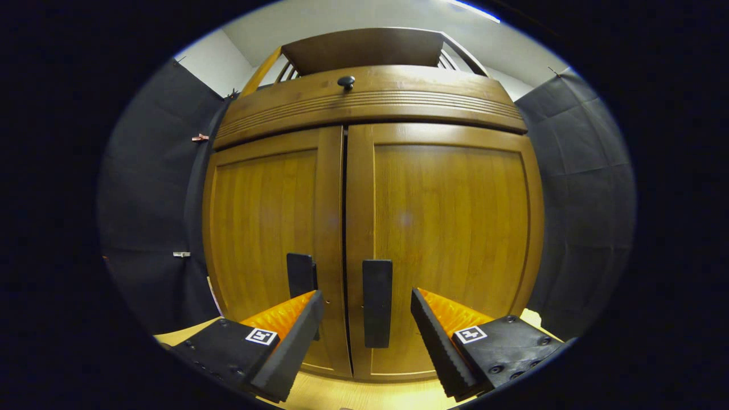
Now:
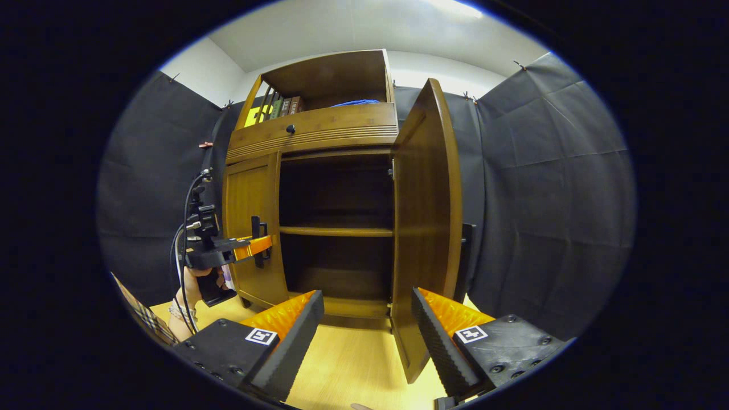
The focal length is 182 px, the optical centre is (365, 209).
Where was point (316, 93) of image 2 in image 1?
hidden
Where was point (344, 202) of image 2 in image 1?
hidden
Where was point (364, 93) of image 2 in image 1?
hidden
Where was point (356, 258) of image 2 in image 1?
hidden
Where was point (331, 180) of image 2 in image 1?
hidden
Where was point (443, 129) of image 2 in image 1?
moved
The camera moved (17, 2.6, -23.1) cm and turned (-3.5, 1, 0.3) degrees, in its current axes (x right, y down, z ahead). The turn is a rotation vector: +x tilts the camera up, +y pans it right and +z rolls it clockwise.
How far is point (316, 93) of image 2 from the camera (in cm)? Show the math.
Same point in image 1: hidden, so can't triangulate
Depth by eye ≈ 75.1 cm
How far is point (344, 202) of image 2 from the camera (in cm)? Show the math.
Same point in image 1: hidden, so can't triangulate
Depth by eye ≈ 75.5 cm
